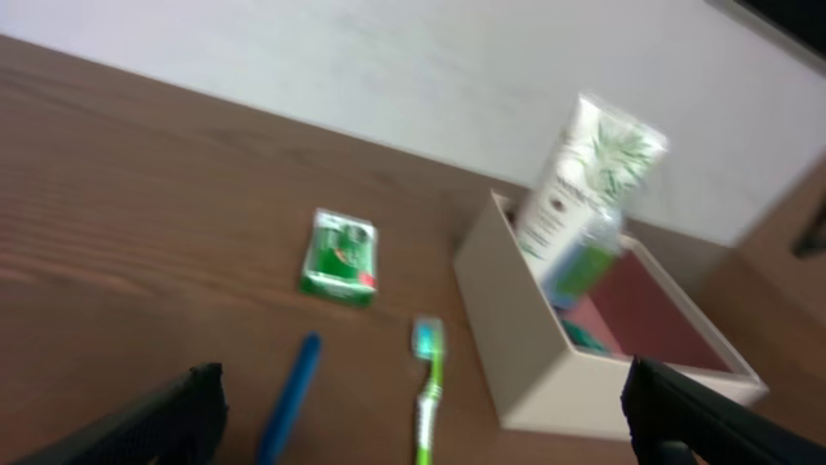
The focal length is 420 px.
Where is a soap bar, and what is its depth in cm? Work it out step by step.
Position in the image: (340, 260)
Opposite edges: (309, 250), (374, 266)
Size in pixels = √((374 − 309)² + (266 − 250)²) = 67 px
Real size ≈ 5.5 cm
Depth = focal length × real size / size in pixels = 420 × 5.5 / 67 = 34.5 cm
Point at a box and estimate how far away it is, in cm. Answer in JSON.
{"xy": [555, 382], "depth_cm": 27.8}
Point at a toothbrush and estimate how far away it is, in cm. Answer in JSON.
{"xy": [429, 340], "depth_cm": 34.2}
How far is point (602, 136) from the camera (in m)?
0.324
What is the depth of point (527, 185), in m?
0.733
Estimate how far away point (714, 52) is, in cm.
64.6
